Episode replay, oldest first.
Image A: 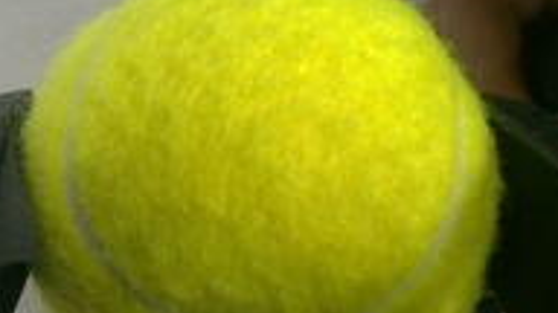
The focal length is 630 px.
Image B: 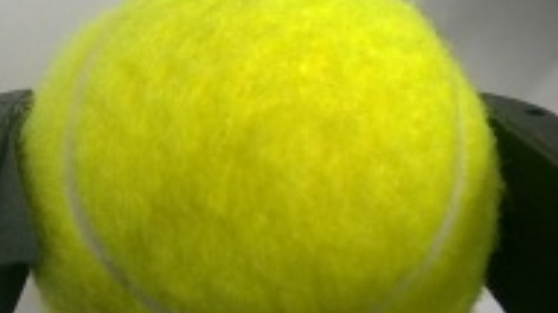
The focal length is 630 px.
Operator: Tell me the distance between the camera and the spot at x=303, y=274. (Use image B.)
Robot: Depth: 6.2 cm.
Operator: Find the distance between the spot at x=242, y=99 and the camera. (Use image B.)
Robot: It's roughly 6.3 cm from the lens.
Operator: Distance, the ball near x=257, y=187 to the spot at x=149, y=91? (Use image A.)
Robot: approx 1.7 cm
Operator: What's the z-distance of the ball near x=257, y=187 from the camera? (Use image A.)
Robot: About 7.1 cm from the camera.
